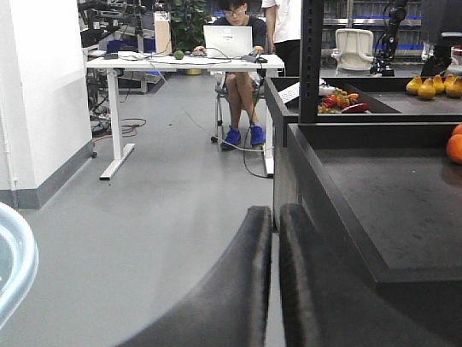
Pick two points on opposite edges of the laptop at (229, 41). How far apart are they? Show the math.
Physical size ≈ 31.5 cm
Edge pixels: (205, 41), (252, 41)
Apparent size = 252 - 205 = 47 px
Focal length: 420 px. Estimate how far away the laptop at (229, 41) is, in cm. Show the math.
Depth = focal length * physical size / apparent size = 420 * 31.5 / 47 = 281.5 cm
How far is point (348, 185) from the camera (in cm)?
92.9
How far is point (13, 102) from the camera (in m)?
2.161
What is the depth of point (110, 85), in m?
2.855
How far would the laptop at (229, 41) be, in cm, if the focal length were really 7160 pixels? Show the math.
Depth = focal length * physical size / apparent size = 7160 * 31.5 / 47 = 4798.7 cm
